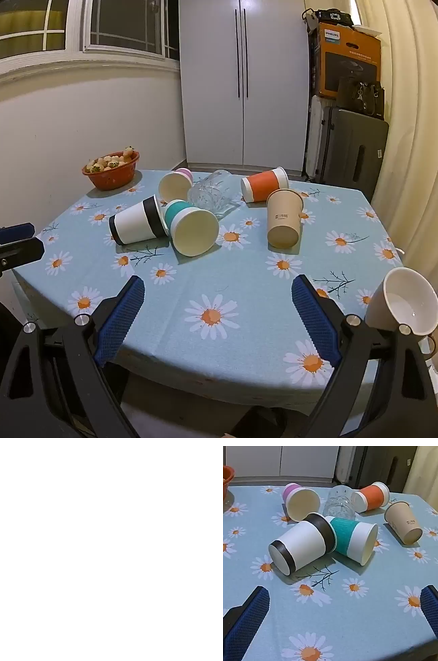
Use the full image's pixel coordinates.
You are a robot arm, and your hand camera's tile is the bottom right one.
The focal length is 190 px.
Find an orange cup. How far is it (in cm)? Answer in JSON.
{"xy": [371, 497], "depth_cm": 47.2}
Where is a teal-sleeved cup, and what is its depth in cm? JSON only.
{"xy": [354, 540], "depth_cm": 30.0}
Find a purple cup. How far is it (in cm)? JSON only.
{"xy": [301, 501], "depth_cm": 38.1}
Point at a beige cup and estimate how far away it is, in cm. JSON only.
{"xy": [403, 521], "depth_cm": 40.3}
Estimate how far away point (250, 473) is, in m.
1.456
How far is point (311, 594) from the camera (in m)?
0.263
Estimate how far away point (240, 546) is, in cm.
30.5
